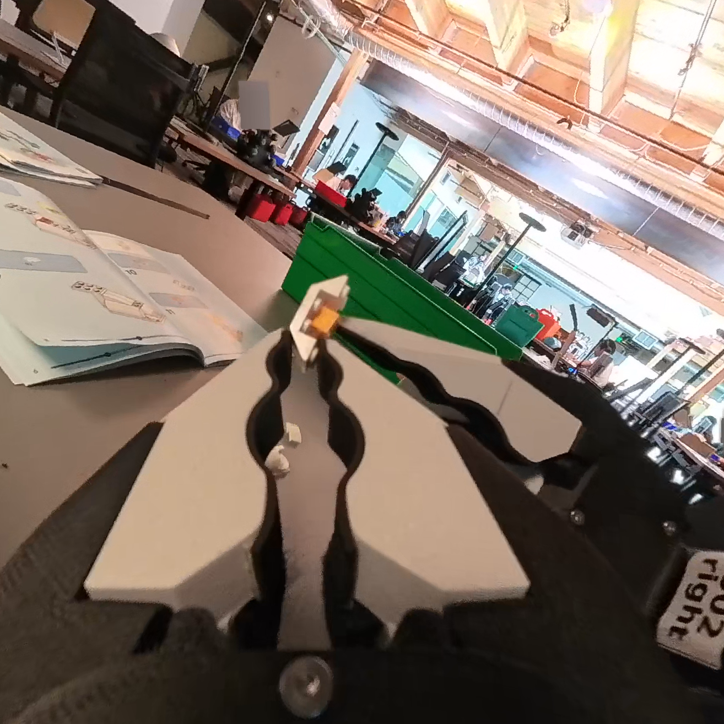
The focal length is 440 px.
- Give me the range from the camera to point (x=47, y=382). Round it. Say it as you would aloud.
- Twenty centimetres
- How far back from the lens is point (x=527, y=337)? Round it. Say it as you would aloud.
- Four hundred seven centimetres
- Given 300 centimetres, is point (x=718, y=159) nearer the camera than that?
- No
- Camera distance of point (x=492, y=668)? Round it. Say it as you would aloud.
- Five centimetres
- Tell me the distance from the camera to point (x=175, y=490). Round it. Say it as you would aloud.
- Seven centimetres
- Say the depth of point (x=118, y=89). Round it. Say it as you would aloud.
- One hundred eighty centimetres
- Looking at this photo, what's the depth of point (x=95, y=100)? Round it. Say it as you would aloud.
- One hundred seventy-eight centimetres
